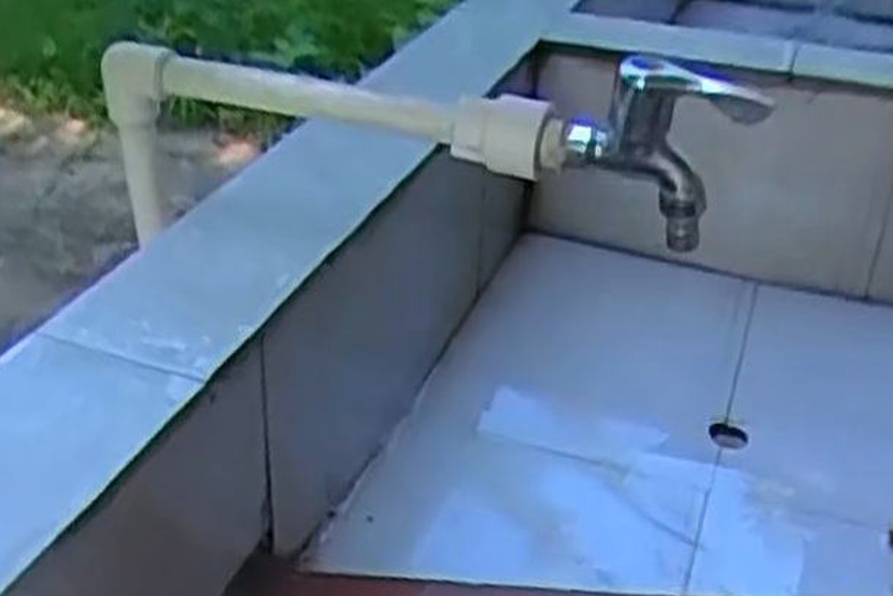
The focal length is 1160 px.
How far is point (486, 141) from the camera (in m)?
0.552
